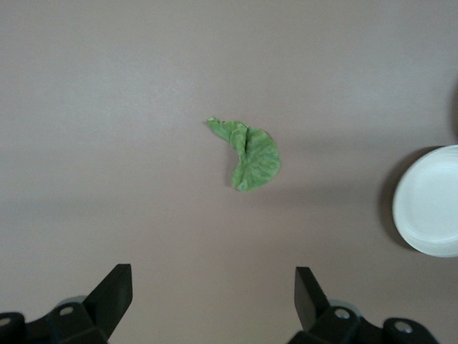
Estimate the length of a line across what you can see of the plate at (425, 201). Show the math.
Actual span ≈ 17.8 cm
Edges: (425, 155), (425, 253)
Span in the image = 253 - 155 = 98 px
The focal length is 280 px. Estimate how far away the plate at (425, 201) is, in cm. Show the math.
Distance from the camera = focal length · actual span / span in the image = 280 · 17.8 / 98 = 50.9 cm
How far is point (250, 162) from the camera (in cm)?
47.6
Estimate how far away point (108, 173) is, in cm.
48.6
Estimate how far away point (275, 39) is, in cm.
44.4
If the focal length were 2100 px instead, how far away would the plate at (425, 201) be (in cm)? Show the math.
Distance from the camera = focal length · actual span / span in the image = 2100 · 17.8 / 98 = 381.4 cm
